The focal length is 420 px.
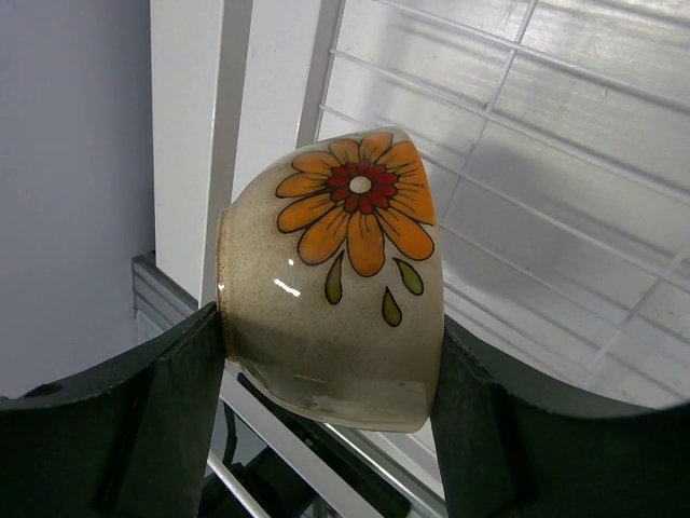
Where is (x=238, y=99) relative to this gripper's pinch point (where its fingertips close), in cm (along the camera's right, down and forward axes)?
(-3.8, -8.6, 2.9)

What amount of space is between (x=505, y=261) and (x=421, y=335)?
5.52 inches

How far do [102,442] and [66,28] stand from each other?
1.286 ft

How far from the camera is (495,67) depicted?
20.3cm

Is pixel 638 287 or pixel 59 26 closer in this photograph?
pixel 638 287

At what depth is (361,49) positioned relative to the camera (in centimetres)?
24.1

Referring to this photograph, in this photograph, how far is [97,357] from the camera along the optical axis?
526 millimetres

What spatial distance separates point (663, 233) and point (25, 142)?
1.483 feet

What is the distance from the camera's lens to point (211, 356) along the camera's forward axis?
0.12m

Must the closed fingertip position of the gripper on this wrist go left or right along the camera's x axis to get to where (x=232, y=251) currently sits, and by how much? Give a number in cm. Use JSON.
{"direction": "left", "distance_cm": 2.5}

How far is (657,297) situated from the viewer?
0.19 metres

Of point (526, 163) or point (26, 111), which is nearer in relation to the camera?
point (526, 163)

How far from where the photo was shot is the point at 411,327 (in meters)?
0.11

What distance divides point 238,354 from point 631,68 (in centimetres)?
19.1

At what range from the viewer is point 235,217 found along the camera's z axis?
123 mm

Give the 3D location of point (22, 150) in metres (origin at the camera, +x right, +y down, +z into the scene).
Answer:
(-0.272, -0.094, 0.353)

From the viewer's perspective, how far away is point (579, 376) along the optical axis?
0.23 meters

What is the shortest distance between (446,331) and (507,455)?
1.91 inches

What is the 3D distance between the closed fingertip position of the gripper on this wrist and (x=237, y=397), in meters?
0.32

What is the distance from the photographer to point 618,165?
0.610 feet

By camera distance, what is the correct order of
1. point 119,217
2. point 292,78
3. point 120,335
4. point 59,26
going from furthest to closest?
1. point 120,335
2. point 119,217
3. point 59,26
4. point 292,78

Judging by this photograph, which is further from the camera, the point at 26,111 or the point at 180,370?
the point at 26,111

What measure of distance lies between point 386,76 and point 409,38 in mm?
23

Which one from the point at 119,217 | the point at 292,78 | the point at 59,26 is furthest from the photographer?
the point at 119,217

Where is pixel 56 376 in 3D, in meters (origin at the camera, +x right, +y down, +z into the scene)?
(-0.336, 0.134, 0.489)

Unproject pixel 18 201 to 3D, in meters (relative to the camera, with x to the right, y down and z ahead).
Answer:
(-0.288, -0.054, 0.370)

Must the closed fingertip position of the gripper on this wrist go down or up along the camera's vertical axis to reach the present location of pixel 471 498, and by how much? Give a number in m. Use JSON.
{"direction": "down", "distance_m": 0.032}
